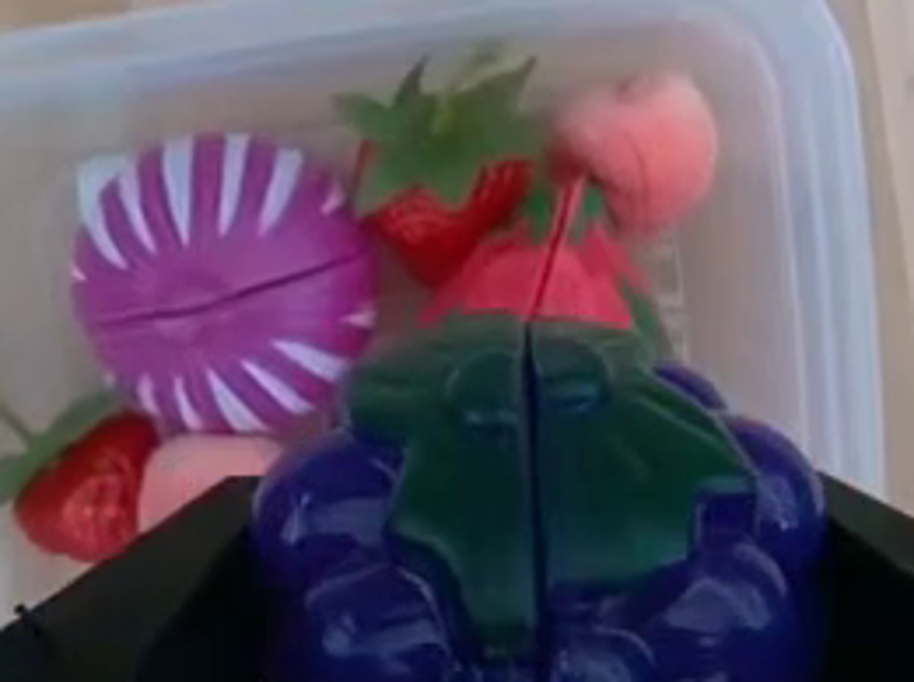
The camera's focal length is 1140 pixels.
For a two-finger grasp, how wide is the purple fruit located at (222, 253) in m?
0.051 m
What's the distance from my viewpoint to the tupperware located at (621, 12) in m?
0.174 m
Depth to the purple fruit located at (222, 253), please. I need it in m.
0.190 m
